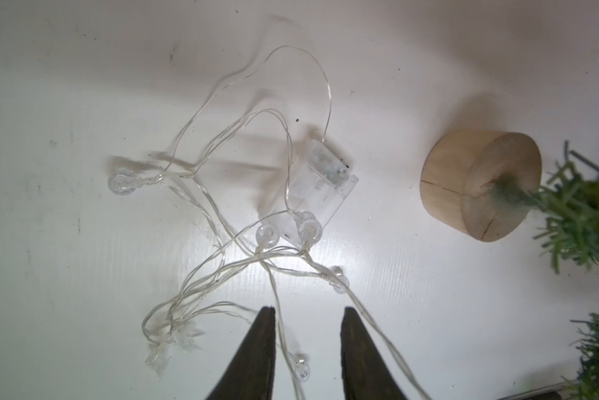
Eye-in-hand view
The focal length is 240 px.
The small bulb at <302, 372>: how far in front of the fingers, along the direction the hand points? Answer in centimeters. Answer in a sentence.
For the fingertips to be even with the small bulb at <302, 372>, the arm must advance 8.3 centimeters.
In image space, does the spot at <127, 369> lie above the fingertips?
No.
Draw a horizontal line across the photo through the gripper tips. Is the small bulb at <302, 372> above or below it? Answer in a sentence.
The small bulb at <302, 372> appears below the gripper tips in the photo.
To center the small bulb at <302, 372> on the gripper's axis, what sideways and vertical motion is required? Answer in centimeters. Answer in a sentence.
It's 0.8 centimeters to the left and 19.9 centimeters down in the gripper's frame.
